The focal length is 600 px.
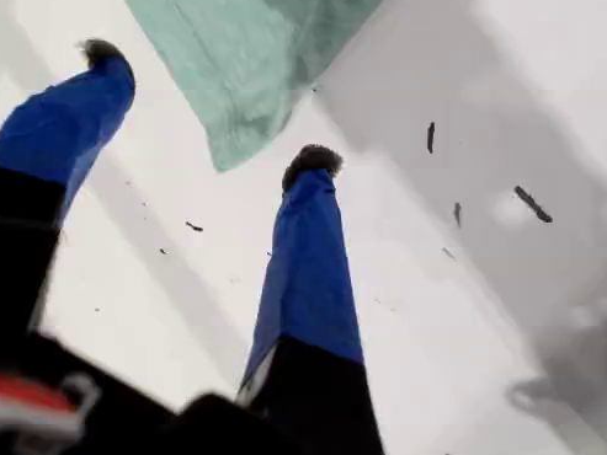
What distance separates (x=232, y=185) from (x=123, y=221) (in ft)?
0.269

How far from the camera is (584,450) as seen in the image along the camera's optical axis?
0.785ft

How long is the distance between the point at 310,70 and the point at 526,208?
0.089 metres

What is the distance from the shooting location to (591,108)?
0.181 metres

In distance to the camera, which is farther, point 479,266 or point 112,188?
point 112,188

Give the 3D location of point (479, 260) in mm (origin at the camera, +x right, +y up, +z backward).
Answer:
(64, -12, -221)

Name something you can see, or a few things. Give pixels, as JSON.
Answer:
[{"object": "tshirt", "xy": [256, 12]}]

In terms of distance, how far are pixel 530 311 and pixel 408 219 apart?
5.4 cm

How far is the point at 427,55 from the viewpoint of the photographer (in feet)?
0.644

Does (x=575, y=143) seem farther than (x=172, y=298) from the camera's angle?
No

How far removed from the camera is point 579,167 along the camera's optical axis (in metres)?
0.190

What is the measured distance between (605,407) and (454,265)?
0.073m

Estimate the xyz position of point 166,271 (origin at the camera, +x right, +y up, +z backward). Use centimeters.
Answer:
(-7.1, -2.3, -31.2)

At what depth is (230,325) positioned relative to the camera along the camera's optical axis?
306 mm

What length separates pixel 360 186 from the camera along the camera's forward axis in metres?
0.231

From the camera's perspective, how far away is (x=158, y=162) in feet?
0.917

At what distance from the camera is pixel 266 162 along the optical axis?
0.248m
